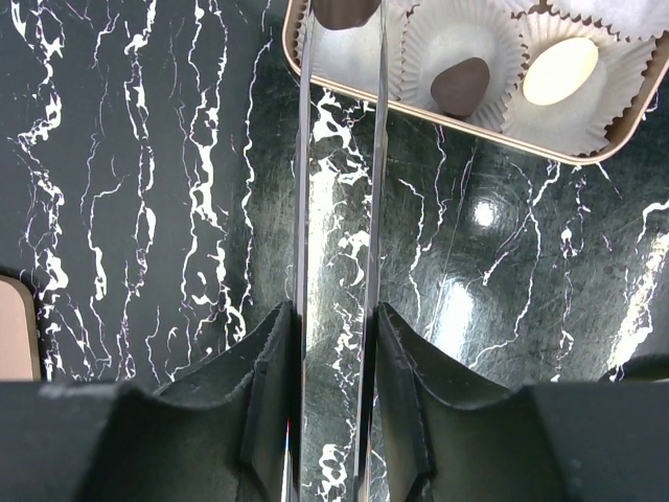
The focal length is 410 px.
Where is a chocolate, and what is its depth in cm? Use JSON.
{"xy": [458, 88], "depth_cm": 23.7}
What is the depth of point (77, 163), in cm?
35.2
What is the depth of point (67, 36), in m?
0.323
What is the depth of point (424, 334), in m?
0.304
